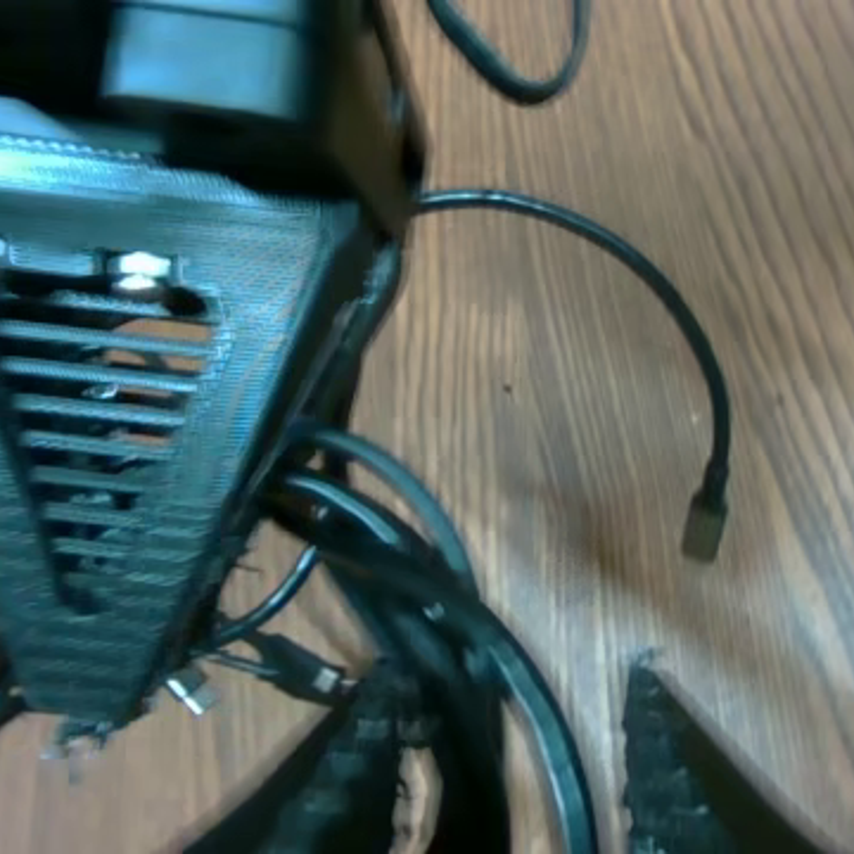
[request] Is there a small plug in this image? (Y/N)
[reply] Y
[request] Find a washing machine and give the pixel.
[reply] Not in view
